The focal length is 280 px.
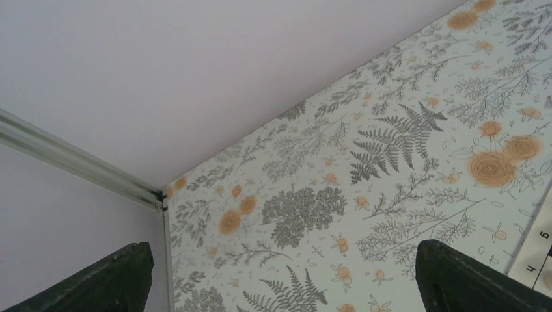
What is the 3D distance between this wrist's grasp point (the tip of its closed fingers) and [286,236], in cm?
31.4

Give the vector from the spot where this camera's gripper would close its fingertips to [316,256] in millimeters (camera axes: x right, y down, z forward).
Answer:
(50, 97, 271)

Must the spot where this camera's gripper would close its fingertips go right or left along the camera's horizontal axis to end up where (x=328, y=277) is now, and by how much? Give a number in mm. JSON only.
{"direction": "right", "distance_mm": 62}

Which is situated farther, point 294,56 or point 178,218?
point 178,218

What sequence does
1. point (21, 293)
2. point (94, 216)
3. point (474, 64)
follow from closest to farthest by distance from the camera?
point (21, 293) < point (474, 64) < point (94, 216)

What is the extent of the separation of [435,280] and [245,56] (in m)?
0.412

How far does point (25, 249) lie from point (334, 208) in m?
0.398

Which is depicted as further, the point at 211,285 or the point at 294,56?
the point at 294,56

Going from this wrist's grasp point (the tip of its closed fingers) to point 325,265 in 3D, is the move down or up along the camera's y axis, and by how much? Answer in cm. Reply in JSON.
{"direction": "down", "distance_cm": 10.5}

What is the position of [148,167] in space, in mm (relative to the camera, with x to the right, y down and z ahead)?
(-250, 24, 544)

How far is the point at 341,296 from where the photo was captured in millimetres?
330

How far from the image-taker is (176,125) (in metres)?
0.492

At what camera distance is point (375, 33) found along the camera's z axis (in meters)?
0.469

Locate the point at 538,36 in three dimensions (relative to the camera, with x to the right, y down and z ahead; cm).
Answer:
(35.3, -16.0, 37.8)

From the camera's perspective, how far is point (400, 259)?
32.2 centimetres

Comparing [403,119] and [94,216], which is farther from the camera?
[94,216]

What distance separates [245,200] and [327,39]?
0.293 m

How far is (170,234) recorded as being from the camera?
0.502 m

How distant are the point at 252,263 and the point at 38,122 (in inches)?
14.87

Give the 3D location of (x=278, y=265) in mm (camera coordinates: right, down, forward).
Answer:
(2, 150, 383)

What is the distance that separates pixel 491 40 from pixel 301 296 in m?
0.448

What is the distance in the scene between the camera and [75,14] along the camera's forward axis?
32.9cm

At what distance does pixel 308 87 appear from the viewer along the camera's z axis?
51.3cm

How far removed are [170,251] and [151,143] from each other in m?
0.194

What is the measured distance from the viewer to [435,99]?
1.308 ft

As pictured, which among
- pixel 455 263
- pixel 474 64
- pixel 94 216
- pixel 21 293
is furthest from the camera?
pixel 94 216

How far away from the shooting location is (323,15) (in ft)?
1.373
